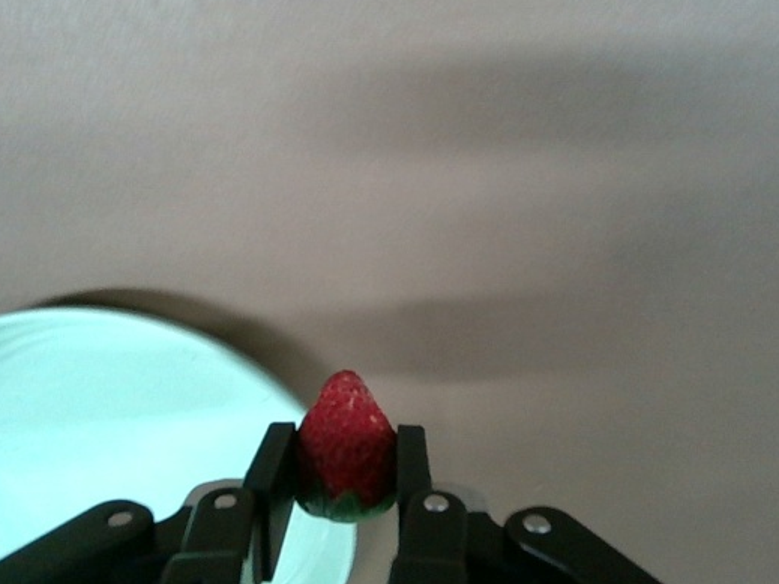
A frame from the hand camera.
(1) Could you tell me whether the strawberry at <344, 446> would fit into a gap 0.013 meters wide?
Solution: no
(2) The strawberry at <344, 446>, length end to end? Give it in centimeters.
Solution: About 3.8 centimeters.
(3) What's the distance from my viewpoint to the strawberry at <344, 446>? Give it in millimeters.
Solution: The depth is 143 millimeters.
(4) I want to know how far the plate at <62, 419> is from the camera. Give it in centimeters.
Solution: Estimated at 24.0 centimeters.
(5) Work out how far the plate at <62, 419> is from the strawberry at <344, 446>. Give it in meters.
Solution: Around 0.158 meters.
